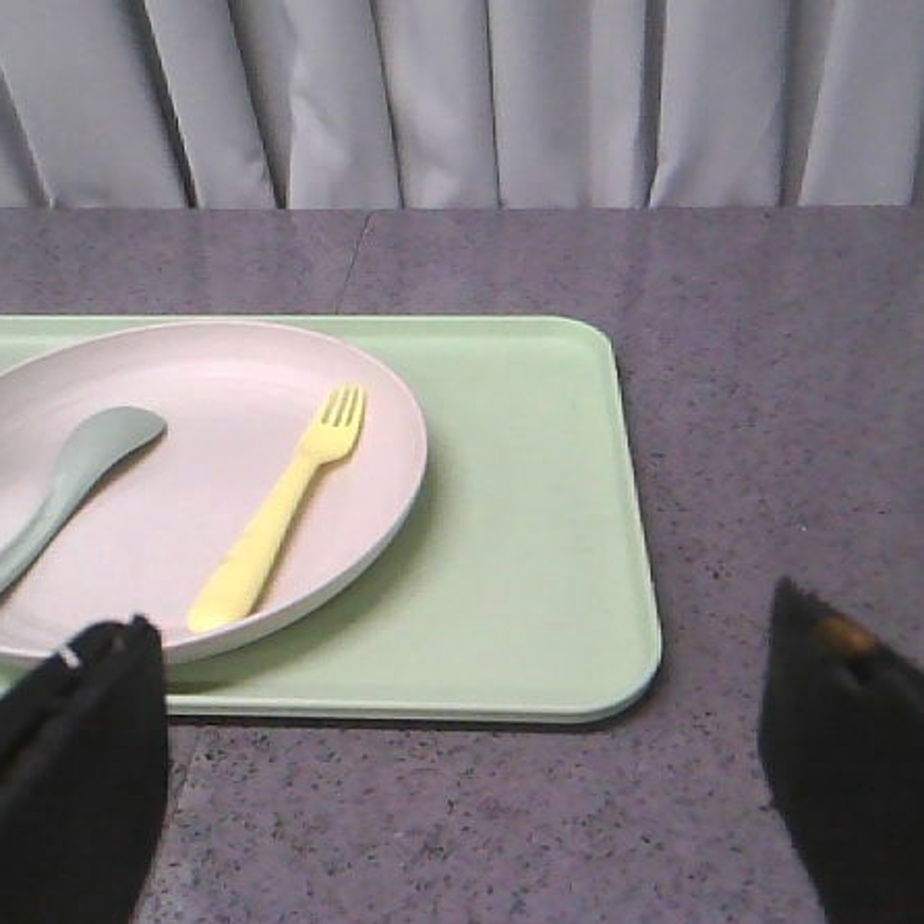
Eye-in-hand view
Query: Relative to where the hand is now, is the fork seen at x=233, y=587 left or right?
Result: left
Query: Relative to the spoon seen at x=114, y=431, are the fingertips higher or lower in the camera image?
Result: Lower.
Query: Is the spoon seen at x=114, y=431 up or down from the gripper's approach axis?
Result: down
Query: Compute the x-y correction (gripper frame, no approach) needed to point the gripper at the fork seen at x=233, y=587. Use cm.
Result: 8 left / 13 down
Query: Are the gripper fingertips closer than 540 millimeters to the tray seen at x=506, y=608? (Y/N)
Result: Y.
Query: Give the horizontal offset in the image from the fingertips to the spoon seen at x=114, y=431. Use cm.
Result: 15 left
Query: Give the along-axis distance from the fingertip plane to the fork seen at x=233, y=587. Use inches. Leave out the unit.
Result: 10
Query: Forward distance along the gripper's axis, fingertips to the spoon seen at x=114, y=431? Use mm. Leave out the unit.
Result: 335
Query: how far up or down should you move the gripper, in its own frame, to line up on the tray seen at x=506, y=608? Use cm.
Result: 14 down
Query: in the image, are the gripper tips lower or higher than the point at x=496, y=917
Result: Higher.
